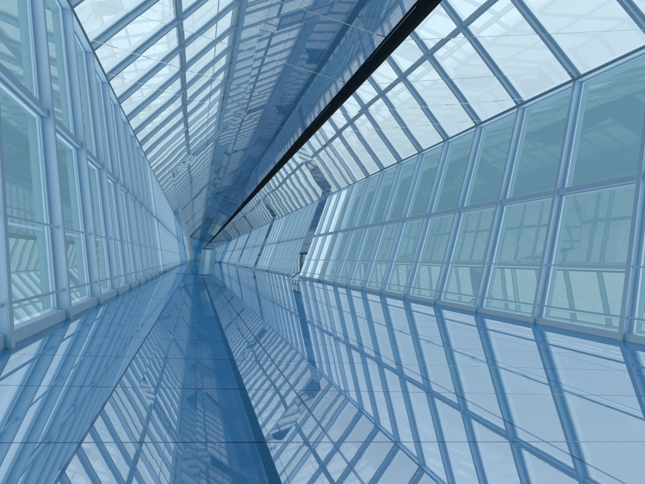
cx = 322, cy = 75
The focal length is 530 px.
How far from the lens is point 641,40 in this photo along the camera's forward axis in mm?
8541

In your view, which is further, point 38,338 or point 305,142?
point 305,142

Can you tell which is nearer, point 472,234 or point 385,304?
point 385,304

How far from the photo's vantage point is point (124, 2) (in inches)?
318

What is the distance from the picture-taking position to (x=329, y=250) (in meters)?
41.0

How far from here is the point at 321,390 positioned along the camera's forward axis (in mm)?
3188

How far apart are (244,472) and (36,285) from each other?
735 inches

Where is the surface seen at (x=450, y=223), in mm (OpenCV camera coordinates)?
(8234, 9528, 34425)

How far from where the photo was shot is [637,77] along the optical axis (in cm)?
4834

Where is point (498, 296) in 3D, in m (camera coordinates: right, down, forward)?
(11.30, 14.16, 34.22)

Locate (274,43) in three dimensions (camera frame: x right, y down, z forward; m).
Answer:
(-0.73, -0.48, 8.07)

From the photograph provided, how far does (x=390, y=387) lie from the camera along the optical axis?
337cm

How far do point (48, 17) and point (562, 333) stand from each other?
1196 inches

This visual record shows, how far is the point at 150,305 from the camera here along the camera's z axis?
7.77 meters

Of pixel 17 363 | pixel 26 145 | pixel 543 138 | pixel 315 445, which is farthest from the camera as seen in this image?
pixel 543 138

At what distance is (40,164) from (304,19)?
51.0 m

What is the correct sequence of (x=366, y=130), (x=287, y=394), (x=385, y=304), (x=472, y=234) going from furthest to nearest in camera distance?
(x=472, y=234) > (x=366, y=130) > (x=385, y=304) > (x=287, y=394)

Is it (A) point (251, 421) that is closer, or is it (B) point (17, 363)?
(A) point (251, 421)

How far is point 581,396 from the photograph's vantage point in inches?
136

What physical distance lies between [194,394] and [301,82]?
6.61 meters

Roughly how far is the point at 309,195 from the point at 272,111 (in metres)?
18.4

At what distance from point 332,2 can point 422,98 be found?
4.53 m

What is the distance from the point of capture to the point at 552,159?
42078 mm
